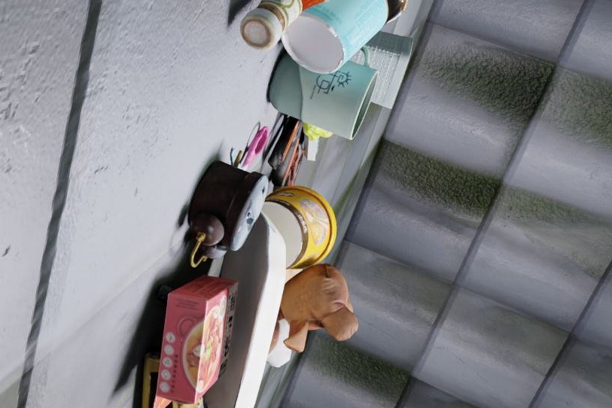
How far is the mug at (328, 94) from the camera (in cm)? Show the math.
Edge pixels: (271, 73), (368, 105)
Physical span ≈ 11.8 cm
Span in the image = √((368 - 271)² + (105 - 73)²) = 102 px
Focal length ≈ 690 px
Depth = focal length × physical span / span in the image = 690 × 11.8 / 102 = 79.8 cm
